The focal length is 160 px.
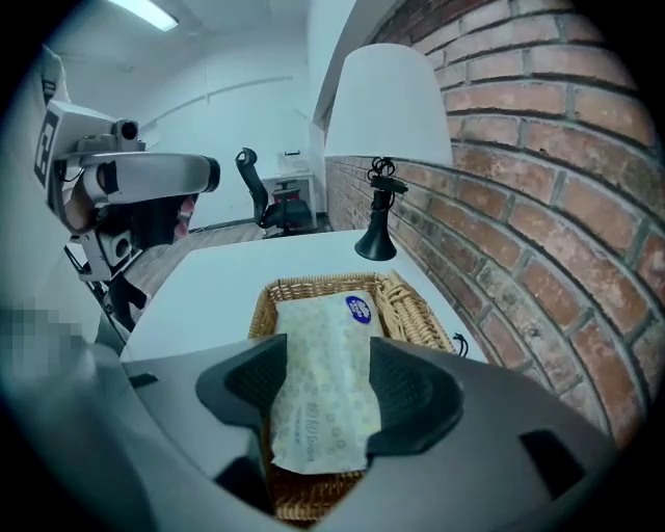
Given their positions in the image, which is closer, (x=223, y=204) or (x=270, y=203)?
(x=270, y=203)

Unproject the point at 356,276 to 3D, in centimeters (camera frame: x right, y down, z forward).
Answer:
(2.7, 1.5, 15.9)

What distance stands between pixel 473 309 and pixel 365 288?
0.852 ft

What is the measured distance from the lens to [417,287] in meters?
0.261

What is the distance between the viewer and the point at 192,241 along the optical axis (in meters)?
2.077

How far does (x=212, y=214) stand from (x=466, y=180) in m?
3.012

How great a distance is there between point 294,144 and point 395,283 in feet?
7.646

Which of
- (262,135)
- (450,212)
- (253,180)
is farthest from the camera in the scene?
(262,135)

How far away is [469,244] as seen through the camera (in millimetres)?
240

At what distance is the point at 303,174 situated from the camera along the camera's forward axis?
1.719m

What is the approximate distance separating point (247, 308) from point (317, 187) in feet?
7.350

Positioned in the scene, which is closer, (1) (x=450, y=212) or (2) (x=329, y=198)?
(1) (x=450, y=212)

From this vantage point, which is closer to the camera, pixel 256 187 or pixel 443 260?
pixel 443 260

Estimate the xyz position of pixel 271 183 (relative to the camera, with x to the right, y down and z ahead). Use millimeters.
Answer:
(-725, -982, 1768)

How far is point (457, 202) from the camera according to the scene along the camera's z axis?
0.821 ft

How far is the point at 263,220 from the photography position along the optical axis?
1.534m

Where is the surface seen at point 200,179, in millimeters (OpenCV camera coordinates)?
(-80, -51, 73)

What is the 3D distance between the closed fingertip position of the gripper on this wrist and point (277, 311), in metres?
0.060

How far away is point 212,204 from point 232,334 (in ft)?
9.097

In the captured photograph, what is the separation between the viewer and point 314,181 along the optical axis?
2.089 meters

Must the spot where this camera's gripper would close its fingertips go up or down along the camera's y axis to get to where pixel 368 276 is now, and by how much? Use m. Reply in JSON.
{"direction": "up", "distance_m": 0.038}

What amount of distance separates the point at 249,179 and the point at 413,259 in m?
1.520

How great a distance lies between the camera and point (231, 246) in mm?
397

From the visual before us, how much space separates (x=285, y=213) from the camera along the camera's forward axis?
1479mm

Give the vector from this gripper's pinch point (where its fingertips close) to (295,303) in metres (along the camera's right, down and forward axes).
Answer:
(-0.027, -0.012, 0.042)

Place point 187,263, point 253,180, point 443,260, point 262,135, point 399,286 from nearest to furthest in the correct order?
point 399,286 < point 443,260 < point 187,263 < point 253,180 < point 262,135

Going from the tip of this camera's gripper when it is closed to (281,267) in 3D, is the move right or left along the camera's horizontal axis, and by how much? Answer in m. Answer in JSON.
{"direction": "left", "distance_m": 0.096}
